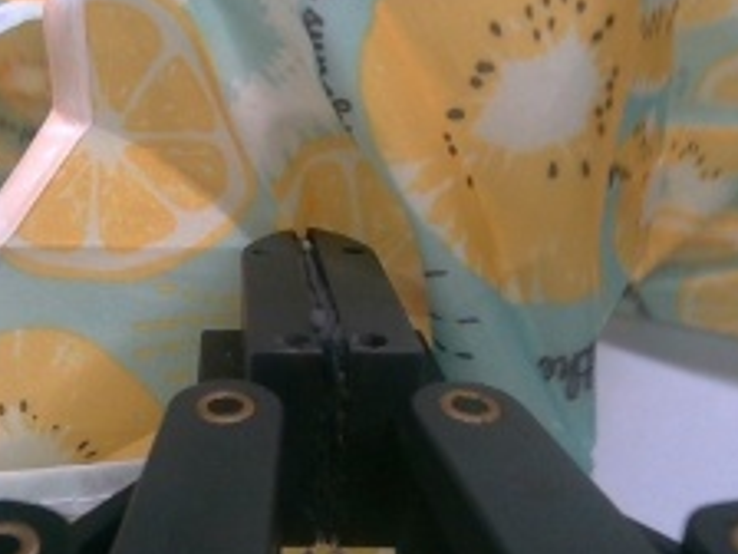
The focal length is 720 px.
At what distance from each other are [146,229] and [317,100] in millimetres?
34

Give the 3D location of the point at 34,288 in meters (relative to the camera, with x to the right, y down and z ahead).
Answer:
(-0.052, 0.002, 0.106)

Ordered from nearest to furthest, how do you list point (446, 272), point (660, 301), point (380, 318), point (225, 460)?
point (225, 460), point (380, 318), point (446, 272), point (660, 301)

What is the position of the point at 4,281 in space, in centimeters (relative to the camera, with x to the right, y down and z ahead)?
(-5.8, 0.1, 10.6)

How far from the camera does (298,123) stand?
10.6 cm

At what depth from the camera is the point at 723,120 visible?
0.691ft

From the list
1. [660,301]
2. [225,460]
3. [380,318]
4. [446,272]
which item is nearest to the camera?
[225,460]

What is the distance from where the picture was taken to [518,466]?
0.216ft

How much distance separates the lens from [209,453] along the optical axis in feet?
0.209

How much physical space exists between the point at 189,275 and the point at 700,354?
0.177 meters

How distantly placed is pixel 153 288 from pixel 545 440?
64 mm

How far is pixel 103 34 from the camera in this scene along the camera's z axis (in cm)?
10.6

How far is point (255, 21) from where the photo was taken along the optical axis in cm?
10.0

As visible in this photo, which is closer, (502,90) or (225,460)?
(225,460)

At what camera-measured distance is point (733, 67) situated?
0.207 metres

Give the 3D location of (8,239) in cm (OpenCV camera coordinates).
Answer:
(-5.8, -0.6, 10.6)

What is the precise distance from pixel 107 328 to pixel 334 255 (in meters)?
0.038

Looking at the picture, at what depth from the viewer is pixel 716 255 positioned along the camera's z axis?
0.218 m

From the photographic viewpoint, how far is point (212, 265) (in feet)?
0.370

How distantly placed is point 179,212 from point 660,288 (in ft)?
0.533

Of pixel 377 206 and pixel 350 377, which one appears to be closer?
pixel 350 377

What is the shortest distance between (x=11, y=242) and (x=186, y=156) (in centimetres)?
3.1

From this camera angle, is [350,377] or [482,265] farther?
[482,265]
